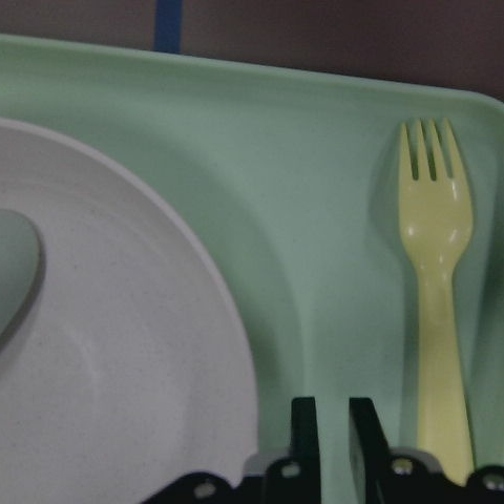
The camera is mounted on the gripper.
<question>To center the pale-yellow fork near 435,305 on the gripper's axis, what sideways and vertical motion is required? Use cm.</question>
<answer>Move 4 centimeters to the right and 4 centimeters up.</answer>
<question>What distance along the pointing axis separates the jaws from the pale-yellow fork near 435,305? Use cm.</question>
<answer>It's 2 centimeters.</answer>
